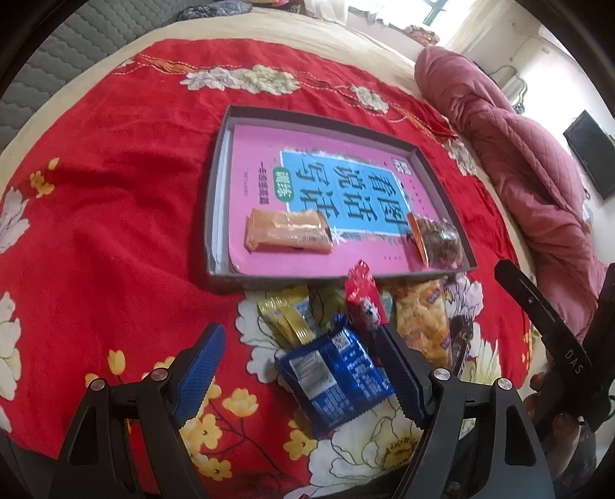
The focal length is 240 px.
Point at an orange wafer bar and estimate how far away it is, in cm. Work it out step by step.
Pixel: (288, 232)
Opposite edges: (245, 229), (329, 231)
Apparent size = √((329 - 245)² + (231 - 229)²) = 84 px
Real size ≈ 7.1 cm
Depth = focal length · real size / apparent size = 240 · 7.1 / 84 = 20.3 cm
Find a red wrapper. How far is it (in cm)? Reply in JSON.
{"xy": [364, 297], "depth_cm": 14.4}
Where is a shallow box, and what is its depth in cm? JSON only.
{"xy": [406, 185], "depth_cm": 31.0}
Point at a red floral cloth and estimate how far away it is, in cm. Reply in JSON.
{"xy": [115, 199], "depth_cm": 17.7}
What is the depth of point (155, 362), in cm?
12.7
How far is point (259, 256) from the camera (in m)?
0.192
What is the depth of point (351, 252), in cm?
22.5
